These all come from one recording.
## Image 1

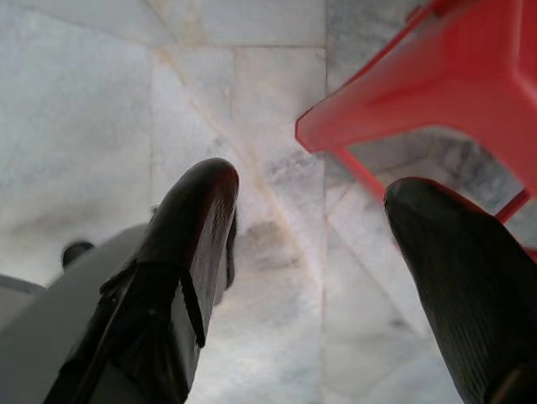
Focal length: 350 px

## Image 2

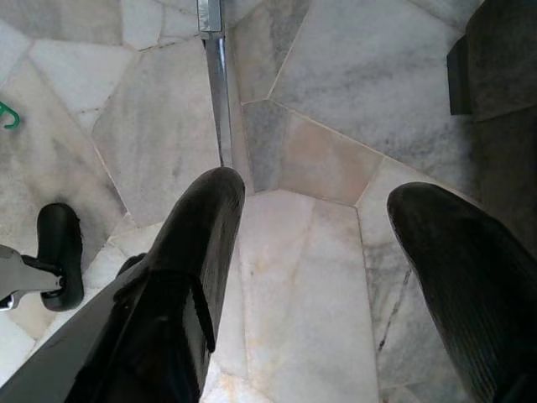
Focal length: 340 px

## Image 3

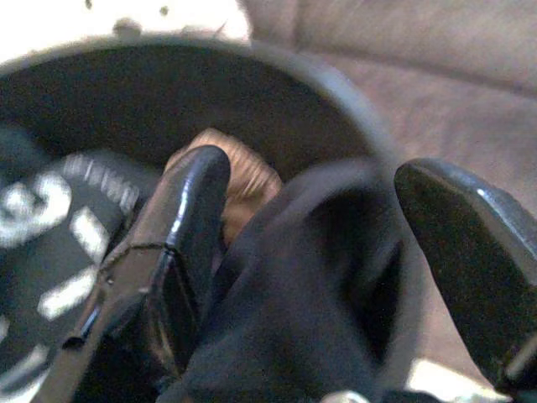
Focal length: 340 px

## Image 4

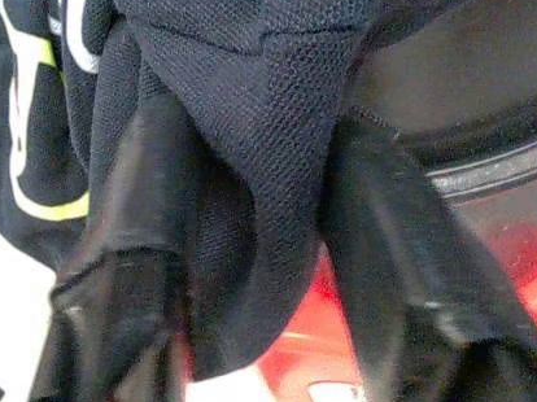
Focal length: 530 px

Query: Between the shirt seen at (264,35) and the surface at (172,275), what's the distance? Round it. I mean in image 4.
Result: 4 cm
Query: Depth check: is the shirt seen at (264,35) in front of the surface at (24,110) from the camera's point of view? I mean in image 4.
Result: Yes
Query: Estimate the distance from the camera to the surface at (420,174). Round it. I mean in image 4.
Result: 7 cm
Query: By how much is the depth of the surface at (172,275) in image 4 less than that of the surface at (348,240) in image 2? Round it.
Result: 59 cm
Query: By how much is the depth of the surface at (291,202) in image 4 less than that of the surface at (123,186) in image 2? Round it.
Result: 54 cm
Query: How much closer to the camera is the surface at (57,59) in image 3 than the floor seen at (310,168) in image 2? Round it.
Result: 42 cm
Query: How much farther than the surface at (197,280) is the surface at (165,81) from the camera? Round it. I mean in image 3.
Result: 17 cm
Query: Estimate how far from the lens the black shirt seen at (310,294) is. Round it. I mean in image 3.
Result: 10 cm
